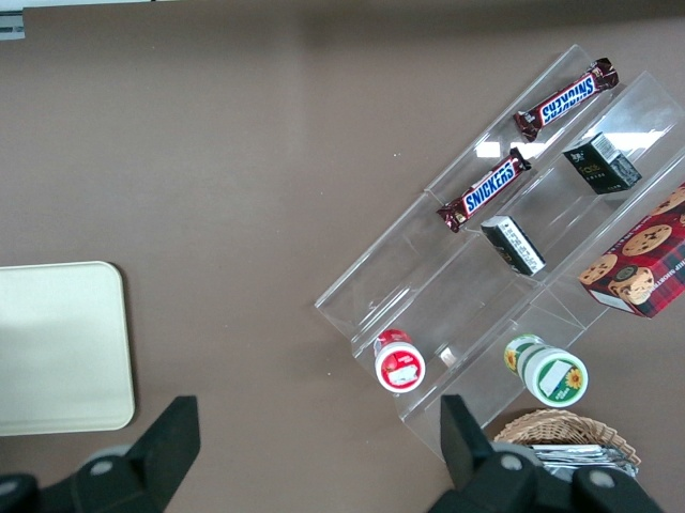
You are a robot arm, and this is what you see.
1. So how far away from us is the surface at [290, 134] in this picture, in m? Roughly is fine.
about 0.61 m
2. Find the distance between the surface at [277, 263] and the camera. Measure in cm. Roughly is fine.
about 62 cm
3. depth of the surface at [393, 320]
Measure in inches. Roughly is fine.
about 24 in
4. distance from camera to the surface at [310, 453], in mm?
about 643 mm
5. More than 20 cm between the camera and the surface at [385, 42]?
yes
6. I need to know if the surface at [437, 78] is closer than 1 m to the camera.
yes
